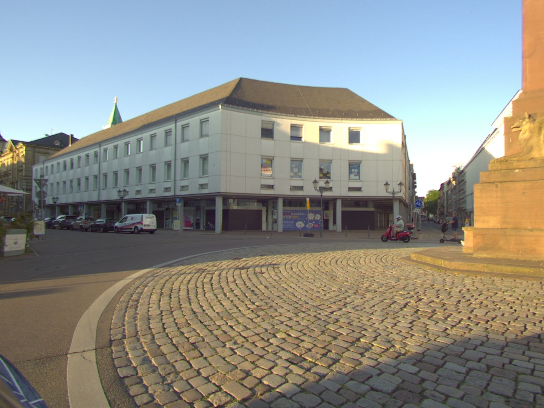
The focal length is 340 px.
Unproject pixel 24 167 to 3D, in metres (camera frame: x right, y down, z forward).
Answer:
(-54.79, -7.99, 76.07)

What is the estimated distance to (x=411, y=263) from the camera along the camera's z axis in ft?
29.1

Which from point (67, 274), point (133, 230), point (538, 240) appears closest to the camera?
point (538, 240)

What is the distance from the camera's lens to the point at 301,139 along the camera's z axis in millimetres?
35045

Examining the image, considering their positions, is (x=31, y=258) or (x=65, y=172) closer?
(x=31, y=258)

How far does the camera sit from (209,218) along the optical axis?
3690 centimetres

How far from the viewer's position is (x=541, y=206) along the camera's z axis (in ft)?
25.0

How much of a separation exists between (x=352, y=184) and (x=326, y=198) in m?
3.01

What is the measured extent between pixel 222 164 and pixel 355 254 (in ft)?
71.7

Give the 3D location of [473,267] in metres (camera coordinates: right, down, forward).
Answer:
(4.47, 1.37, 7.45)

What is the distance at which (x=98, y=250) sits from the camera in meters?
15.4

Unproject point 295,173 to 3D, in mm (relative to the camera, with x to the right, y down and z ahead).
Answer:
(2434, -3037, 34903)

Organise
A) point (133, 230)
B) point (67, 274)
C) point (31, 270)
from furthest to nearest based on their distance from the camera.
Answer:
point (133, 230), point (31, 270), point (67, 274)

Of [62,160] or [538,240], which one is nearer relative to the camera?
[538,240]

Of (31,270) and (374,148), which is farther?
(374,148)

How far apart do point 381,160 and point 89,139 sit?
55.0 meters

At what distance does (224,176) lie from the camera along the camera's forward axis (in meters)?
31.4

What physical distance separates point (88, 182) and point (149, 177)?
17.4 meters

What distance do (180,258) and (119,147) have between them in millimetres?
39010

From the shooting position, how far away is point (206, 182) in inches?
1281

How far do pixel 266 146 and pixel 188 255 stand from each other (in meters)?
22.7

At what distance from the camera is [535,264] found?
22.6 feet

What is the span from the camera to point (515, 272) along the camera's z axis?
701cm
